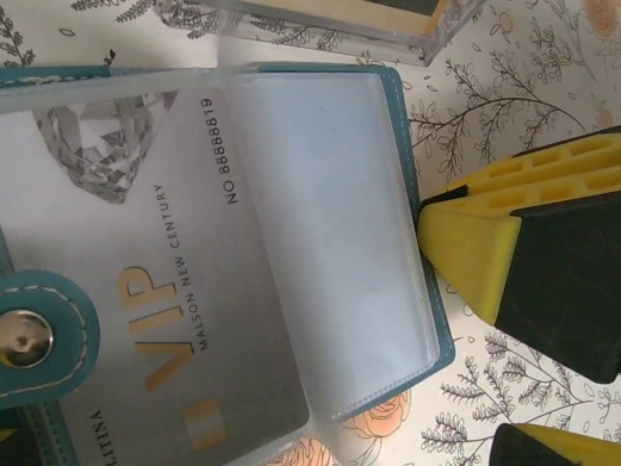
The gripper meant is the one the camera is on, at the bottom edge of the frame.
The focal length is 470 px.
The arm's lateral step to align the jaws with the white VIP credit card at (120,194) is 31 millimeters left.
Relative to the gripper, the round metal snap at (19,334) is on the left.
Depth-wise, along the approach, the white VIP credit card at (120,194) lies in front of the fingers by 29 millimeters.
